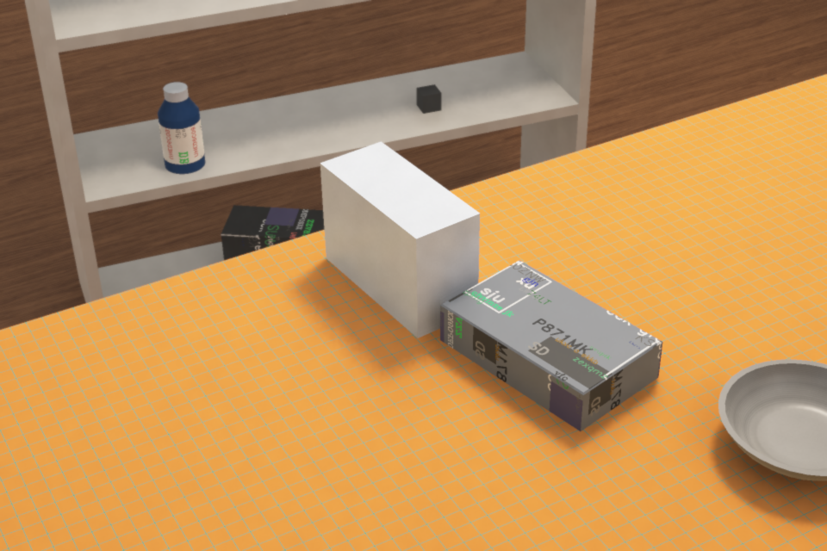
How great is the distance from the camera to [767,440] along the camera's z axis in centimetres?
61.0

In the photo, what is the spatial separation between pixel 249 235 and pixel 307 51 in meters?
0.76

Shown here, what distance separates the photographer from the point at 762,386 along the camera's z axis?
630mm

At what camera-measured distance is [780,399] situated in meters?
0.63

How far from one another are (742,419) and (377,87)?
1362mm

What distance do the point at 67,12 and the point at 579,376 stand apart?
1168 millimetres

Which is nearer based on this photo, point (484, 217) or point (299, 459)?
point (299, 459)

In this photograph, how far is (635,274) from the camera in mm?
725

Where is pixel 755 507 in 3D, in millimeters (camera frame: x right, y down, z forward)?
(149, 101, 581)

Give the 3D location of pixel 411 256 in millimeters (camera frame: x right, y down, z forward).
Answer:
(-1, -9, 656)

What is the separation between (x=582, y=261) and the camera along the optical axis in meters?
0.73

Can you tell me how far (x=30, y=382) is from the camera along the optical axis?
0.66 meters

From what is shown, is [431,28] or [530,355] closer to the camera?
[530,355]

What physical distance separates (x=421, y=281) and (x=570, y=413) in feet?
0.33

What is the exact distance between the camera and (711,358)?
0.67 m

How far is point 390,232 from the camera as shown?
26.20 inches

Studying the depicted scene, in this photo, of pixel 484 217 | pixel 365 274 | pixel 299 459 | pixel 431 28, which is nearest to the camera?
pixel 299 459
